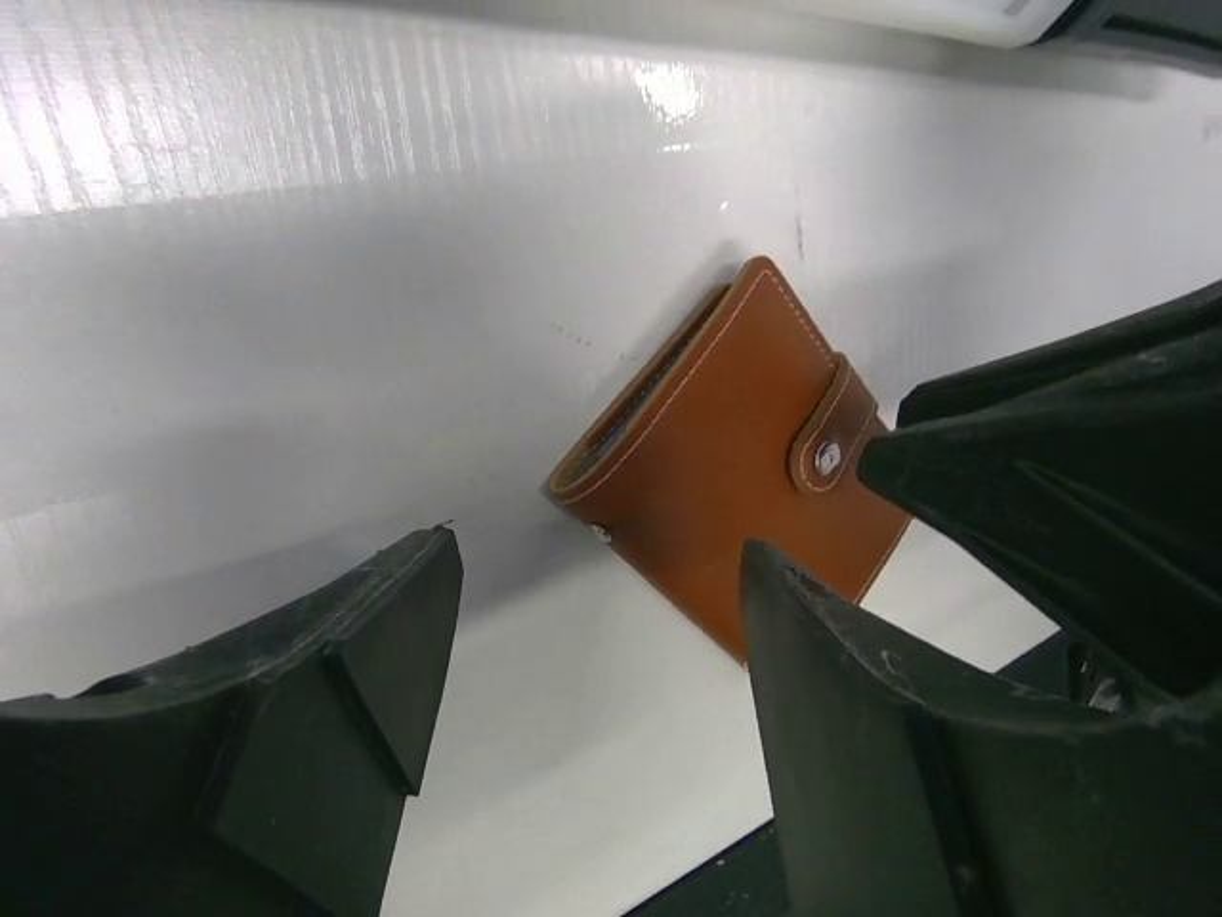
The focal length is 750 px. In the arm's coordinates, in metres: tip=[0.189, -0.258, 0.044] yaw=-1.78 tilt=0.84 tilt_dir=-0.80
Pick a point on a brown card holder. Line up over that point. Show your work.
Brown card holder: pixel (732, 440)
Where the gripper would land: (517, 498)
Offset right in the picture: about 0.053 m
Offset up in the picture: about 0.012 m
Picture right, in the arm's axes = (cos(yaw), sin(yaw)) = (cos(-1.78), sin(-1.78)) = (-0.208, -0.978)
Picture up, in the arm's axes = (-sin(yaw), cos(yaw)) = (0.978, -0.208)
Move = offset right * picture right + offset up * picture up = 0.053 * (-0.208, -0.978) + 0.012 * (0.978, -0.208) = (0.001, -0.054) m
Goal = tip + move = (0.189, -0.258) + (0.001, -0.054) = (0.190, -0.312) m
Length of the move = sqrt(0.001^2 + (-0.054)^2) = 0.054 m
Lined up to begin with (within 0.02 m)? 0.054 >= 0.02, so no
